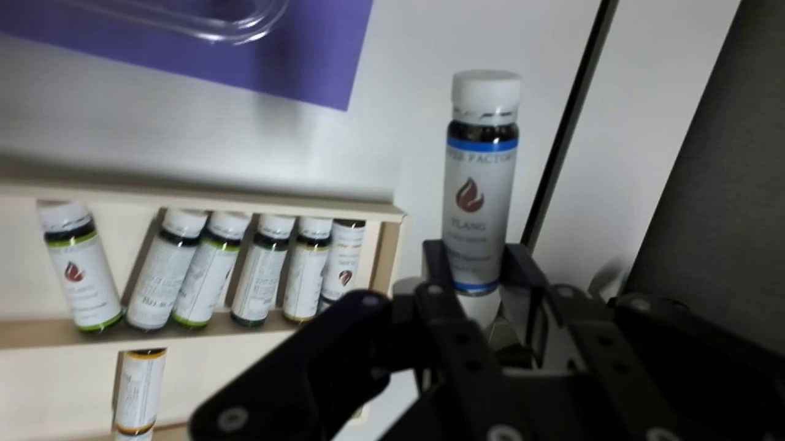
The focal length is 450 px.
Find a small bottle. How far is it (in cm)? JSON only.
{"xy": [481, 183], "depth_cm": 14.7}
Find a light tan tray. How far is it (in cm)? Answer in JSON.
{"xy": [368, 210], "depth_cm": 30.9}
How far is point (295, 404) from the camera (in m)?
0.085
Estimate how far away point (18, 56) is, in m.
0.223
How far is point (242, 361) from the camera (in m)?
0.329
